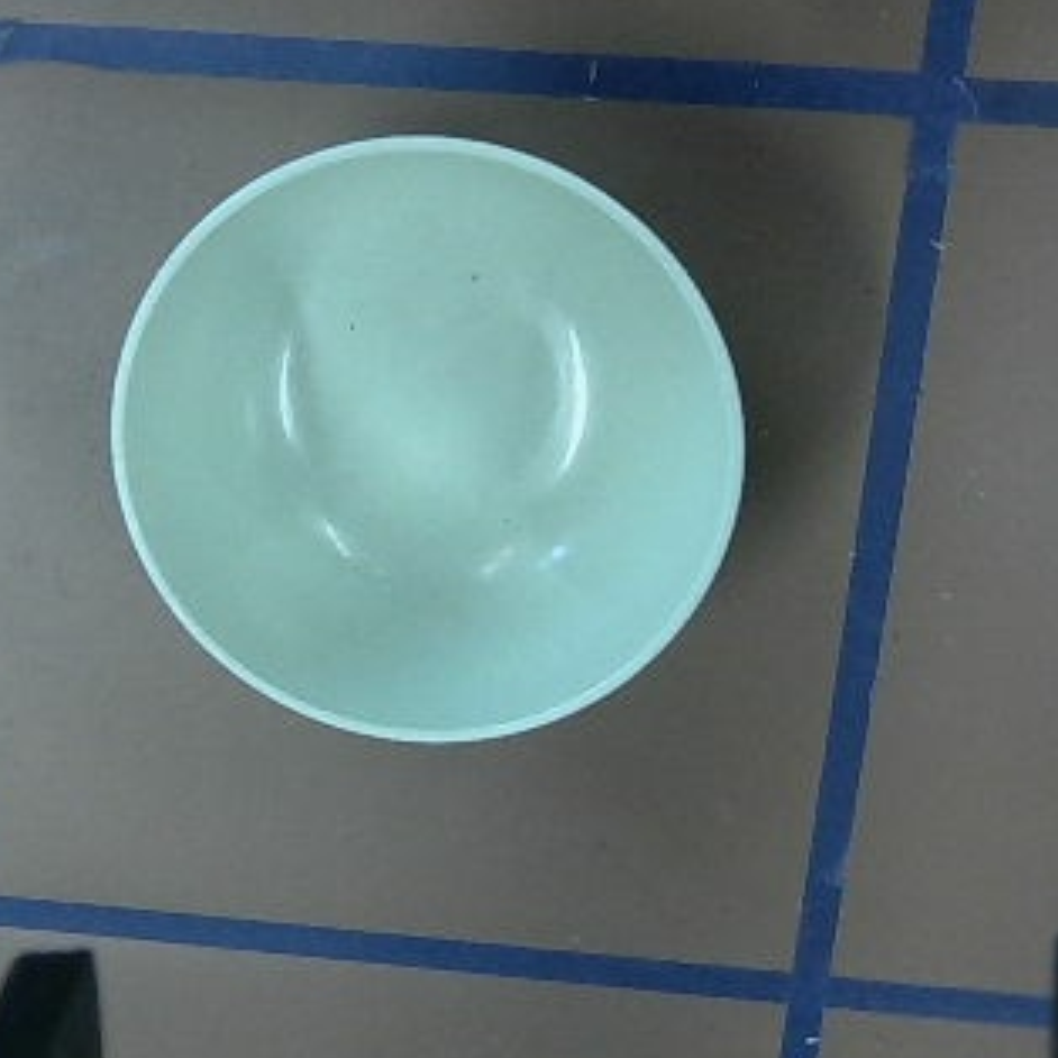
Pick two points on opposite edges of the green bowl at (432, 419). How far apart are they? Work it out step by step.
True size ~ 13.5 cm
Edge pixels: (112, 439), (742, 439)
Size in the image = 742 - 112 = 630 px
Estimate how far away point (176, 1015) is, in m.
0.449
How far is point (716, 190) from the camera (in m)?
0.368
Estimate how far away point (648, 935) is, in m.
0.427
